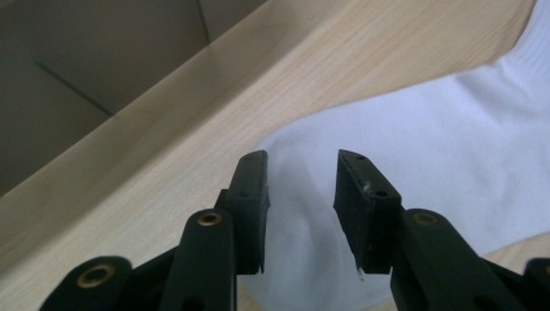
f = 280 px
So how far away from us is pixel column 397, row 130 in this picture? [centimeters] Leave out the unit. 14.0
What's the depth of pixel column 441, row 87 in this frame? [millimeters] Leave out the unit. 146
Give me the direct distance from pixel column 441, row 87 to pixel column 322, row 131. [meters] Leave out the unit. 0.069
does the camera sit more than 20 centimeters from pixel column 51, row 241 Nope
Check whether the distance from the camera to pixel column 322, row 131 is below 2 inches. Nope
